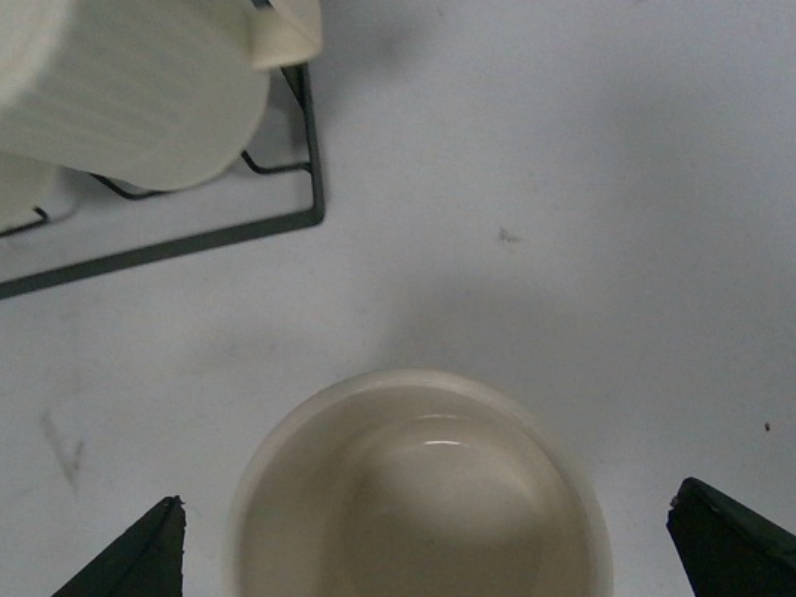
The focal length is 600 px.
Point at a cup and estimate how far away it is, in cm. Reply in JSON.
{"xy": [421, 564], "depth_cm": 22.6}
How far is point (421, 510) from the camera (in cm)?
23.0
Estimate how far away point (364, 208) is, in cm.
26.6
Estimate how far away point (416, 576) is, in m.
0.225
